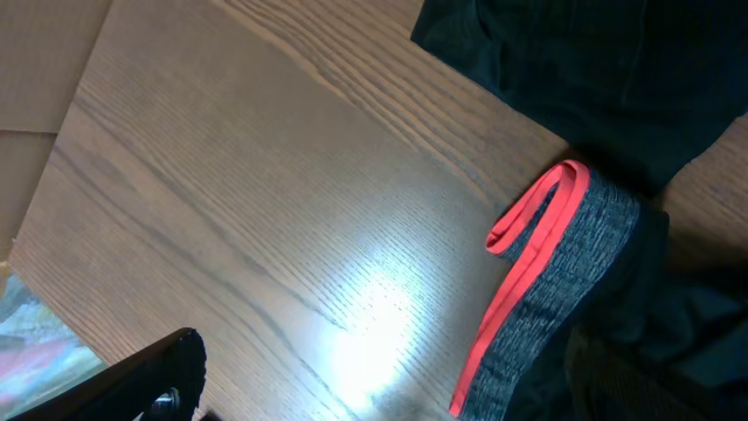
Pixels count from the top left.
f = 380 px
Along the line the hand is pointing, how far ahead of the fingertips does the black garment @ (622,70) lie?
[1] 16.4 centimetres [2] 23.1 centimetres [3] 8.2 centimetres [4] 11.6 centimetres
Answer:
[1] 16.4 centimetres
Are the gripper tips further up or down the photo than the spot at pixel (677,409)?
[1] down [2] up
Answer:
[2] up
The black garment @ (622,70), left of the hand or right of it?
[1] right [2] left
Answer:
[1] right
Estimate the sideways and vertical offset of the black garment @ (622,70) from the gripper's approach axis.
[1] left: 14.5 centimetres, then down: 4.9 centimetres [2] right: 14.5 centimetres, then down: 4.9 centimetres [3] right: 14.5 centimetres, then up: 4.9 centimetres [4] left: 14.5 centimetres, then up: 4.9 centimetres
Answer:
[3] right: 14.5 centimetres, then up: 4.9 centimetres
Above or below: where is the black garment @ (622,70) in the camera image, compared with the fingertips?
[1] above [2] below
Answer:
[1] above
